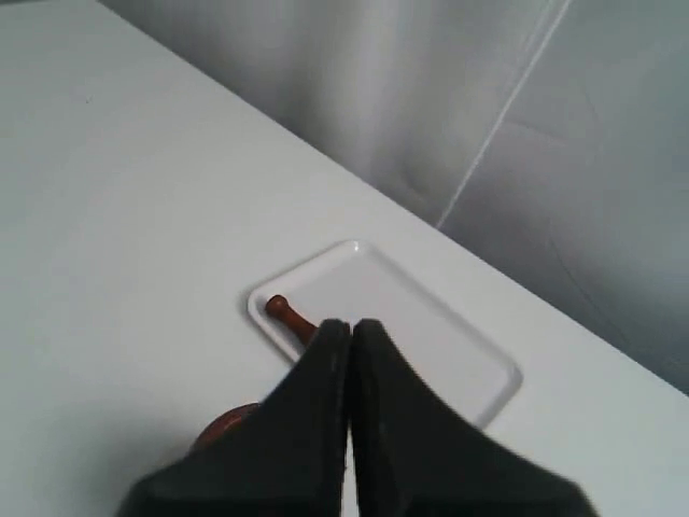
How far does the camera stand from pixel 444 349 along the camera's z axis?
57.1cm

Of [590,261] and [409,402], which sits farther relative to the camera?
[590,261]

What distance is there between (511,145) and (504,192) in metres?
0.069

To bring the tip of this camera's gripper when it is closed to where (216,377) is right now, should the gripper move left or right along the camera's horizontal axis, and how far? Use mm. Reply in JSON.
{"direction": "left", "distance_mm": 118}

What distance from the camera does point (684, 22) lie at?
1.804 ft

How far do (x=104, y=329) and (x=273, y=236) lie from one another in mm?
220

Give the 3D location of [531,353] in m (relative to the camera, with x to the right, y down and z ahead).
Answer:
(0.209, 0.130, 0.596)

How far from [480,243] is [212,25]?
22.82 inches

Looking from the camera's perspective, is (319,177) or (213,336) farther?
(319,177)

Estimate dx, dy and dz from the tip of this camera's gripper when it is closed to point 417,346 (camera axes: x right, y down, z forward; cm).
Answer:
(7.6, 8.2, 44.5)

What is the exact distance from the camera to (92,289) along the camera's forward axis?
0.530m

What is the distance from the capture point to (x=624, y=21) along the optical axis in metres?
0.581

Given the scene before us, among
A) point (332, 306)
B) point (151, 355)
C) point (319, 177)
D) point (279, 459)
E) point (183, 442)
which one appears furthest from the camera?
point (319, 177)

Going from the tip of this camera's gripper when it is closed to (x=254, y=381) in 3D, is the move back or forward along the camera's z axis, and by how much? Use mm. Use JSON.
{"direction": "forward", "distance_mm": 371}

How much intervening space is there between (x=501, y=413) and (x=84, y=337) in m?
0.399

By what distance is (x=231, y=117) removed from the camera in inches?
32.67

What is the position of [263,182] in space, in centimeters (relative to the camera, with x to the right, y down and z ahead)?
(-11.0, -7.4, 72.2)

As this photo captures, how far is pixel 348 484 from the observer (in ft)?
1.448

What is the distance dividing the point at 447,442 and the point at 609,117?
65.9 centimetres

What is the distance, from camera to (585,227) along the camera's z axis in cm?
69.9

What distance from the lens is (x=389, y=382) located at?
8.6 centimetres

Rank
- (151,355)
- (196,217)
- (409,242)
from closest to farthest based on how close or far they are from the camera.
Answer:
(151,355) → (196,217) → (409,242)

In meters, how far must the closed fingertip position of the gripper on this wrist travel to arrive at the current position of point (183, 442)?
0.368

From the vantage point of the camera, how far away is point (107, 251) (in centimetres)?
57.1

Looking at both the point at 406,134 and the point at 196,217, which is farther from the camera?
the point at 406,134

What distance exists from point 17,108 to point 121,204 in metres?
0.242

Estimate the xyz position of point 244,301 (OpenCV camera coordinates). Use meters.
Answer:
(-0.105, 0.067, 0.561)
